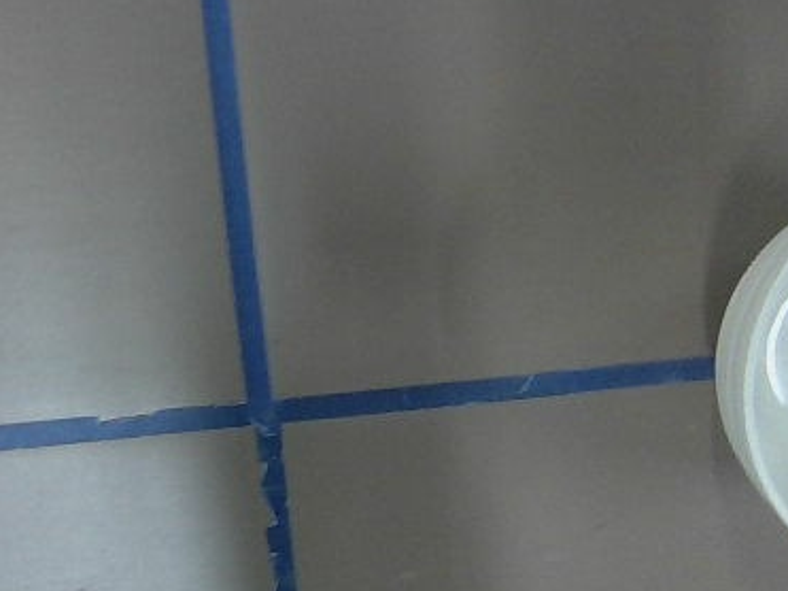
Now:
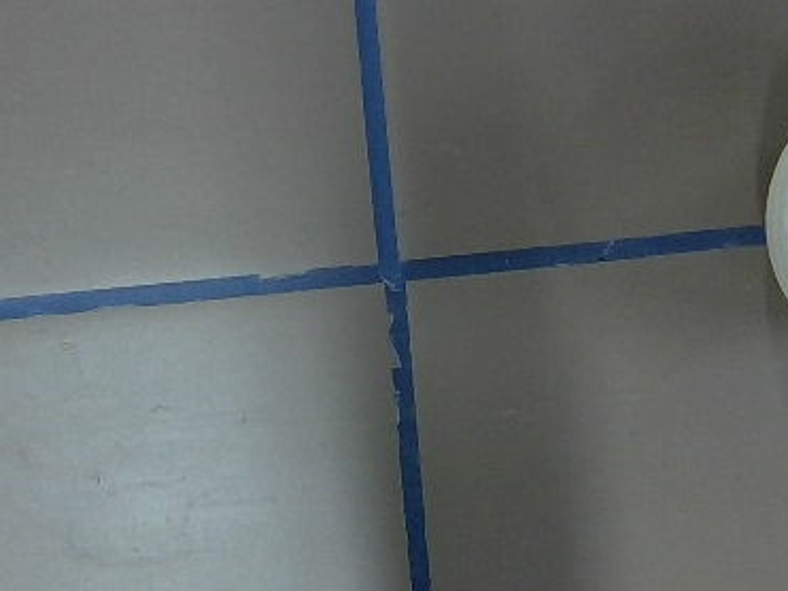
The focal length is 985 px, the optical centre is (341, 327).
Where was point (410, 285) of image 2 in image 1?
[287, 428]
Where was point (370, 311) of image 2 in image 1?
[237, 459]
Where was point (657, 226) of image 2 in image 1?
[586, 357]
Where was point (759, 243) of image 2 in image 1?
[706, 378]
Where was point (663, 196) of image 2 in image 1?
[594, 322]
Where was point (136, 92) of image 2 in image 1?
out of view
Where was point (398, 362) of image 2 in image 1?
[273, 519]
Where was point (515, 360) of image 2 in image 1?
[413, 516]
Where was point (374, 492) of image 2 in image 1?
out of view
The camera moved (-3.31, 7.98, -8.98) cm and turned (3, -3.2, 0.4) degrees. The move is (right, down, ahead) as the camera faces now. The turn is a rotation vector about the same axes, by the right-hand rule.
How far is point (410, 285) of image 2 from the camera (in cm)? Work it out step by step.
In image 1: (287, 428)
Lens distortion: small
With the camera's turn undone = (287, 428) rotated by (-3, 3.2, -0.4) degrees = (343, 480)
Shift in y = 480 - 285 = 195 px
Pixels from centre = 480 - 327 = 153 px
Depth = (focal length × move down - pixels from centre × move ahead) / shift = (985 × 7.98 - 153 × (-8.98)) / 195 = (7860.3 - (-1373.94)) / 195 = 9234.24 / 195 = 47.4 cm
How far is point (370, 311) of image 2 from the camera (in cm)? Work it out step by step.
In image 1: (237, 459)
Lens distortion: small
With the camera's turn undone = (237, 459) rotated by (-3, 3.2, -0.4) degrees = (293, 512)
Shift in y = 512 - 311 = 201 px
Pixels from centre = 512 - 327 = 185 px
Depth = (focal length × move down - pixels from centre × move ahead) / shift = (985 × 7.98 - 185 × (-8.98)) / 201 = (7860.3 - (-1661.3)) / 201 = 9521.6 / 201 = 47.4 cm
